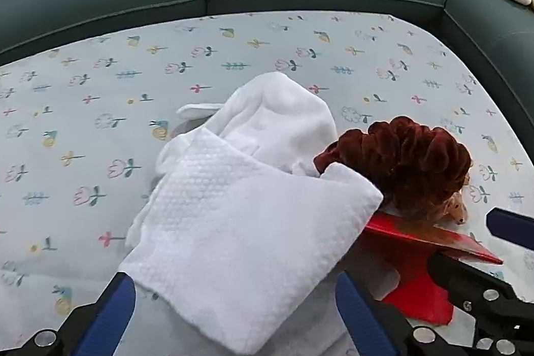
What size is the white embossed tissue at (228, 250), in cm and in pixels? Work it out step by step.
Actual size: about 9.2 cm
Endpoints: (181, 316), (285, 172)
Size in pixels = sqrt((285 - 181)^2 + (316 - 172)^2) = 178 px
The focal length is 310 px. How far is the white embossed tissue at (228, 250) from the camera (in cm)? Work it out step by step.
Distance = focal length * actual size / size in pixels = 310 * 9.2 / 178 = 16.0 cm
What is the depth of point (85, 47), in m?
0.29
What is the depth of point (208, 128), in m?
0.20
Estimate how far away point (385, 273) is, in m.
0.16
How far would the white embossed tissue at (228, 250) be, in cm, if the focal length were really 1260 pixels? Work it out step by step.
Distance = focal length * actual size / size in pixels = 1260 * 9.2 / 178 = 65.1 cm
